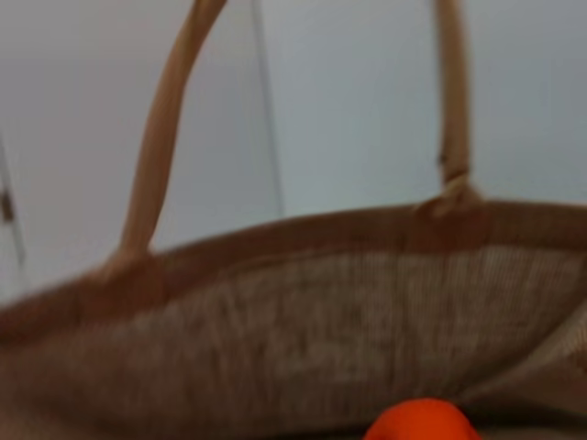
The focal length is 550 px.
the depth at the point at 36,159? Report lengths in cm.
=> The camera is 67.3 centimetres from the point at 36,159.
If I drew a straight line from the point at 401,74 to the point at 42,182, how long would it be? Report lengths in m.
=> Looks like 0.443 metres.
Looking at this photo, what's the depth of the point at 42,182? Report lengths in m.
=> 0.680 metres from the camera.
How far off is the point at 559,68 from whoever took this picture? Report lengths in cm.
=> Estimated at 41.4 centimetres.
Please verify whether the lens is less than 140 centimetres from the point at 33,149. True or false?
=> True
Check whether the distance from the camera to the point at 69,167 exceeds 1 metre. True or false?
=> False
